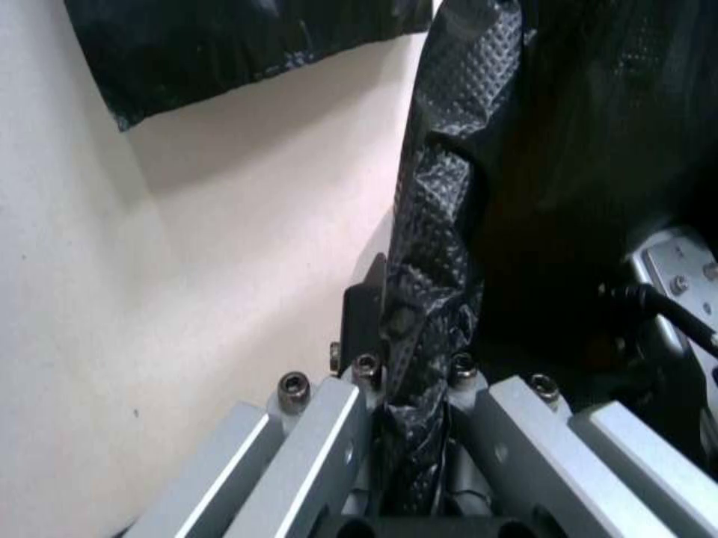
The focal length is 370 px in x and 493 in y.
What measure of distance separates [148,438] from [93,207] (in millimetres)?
202

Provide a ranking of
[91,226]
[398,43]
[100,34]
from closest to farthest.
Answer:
[100,34], [91,226], [398,43]

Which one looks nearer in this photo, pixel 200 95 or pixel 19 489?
pixel 200 95

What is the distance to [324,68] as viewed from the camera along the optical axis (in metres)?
0.353

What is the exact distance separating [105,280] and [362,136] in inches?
10.48

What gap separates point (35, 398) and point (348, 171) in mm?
335

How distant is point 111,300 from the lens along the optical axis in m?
0.327

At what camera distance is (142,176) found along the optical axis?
1.005 ft

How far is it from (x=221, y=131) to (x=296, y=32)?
0.103 m

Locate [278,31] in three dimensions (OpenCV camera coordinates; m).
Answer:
(-0.059, -0.130, 0.263)

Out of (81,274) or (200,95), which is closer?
(200,95)

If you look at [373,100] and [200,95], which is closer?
[200,95]

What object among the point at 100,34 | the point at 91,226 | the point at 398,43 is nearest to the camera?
the point at 100,34

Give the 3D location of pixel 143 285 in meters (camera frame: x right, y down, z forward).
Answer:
(-0.200, 0.011, 0.337)

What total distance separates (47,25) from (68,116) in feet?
0.149

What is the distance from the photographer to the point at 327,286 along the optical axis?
0.445 metres

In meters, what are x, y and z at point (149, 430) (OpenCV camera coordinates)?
(-0.227, 0.130, 0.391)

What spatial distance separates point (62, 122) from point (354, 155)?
253 millimetres

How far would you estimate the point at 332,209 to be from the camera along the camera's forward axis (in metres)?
0.411

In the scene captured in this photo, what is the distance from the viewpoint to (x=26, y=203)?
0.274 meters

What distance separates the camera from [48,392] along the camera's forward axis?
1.073 feet

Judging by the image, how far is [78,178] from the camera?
28.5cm

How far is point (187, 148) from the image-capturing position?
0.317 m
